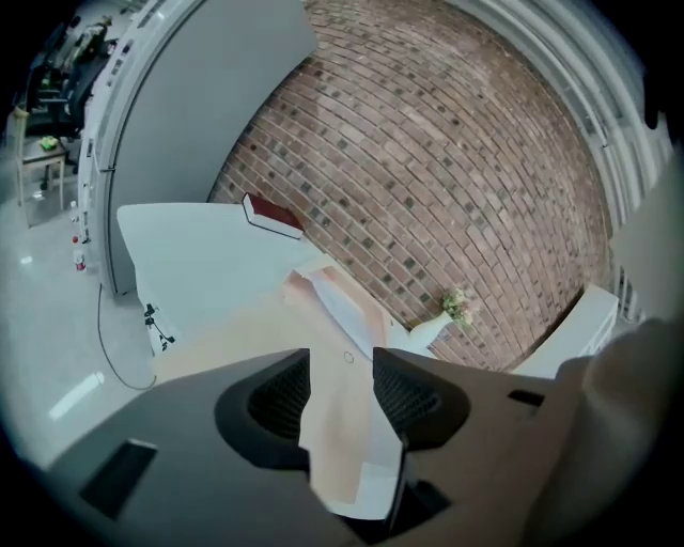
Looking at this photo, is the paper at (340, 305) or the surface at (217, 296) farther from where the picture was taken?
Looks like the paper at (340, 305).

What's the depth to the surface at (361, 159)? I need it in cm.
Estimated at 61.5 cm.

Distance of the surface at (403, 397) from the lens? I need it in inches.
The depth is 2.5 in.

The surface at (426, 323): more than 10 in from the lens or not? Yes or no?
Yes.

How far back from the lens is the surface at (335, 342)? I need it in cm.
Estimated at 37.9 cm.

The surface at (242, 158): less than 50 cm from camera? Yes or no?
No.

